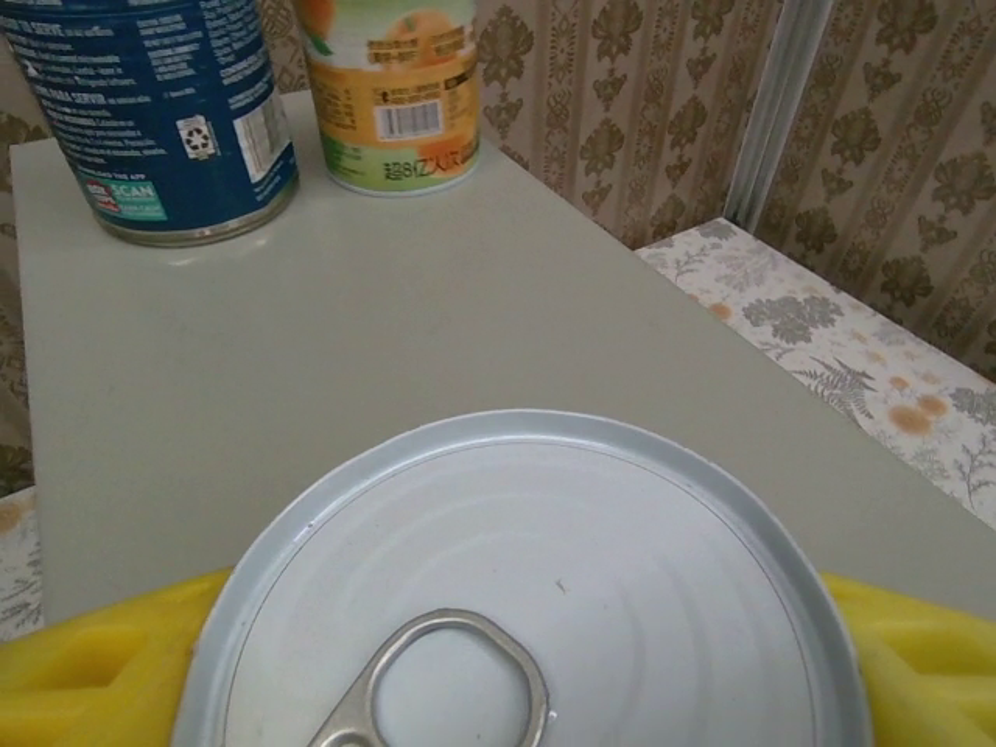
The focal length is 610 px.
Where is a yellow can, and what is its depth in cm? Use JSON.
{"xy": [392, 63], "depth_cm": 22.8}
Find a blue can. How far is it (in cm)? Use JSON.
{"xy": [157, 94], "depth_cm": 19.8}
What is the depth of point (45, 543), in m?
0.148
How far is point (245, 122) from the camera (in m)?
0.223
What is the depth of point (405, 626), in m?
0.072
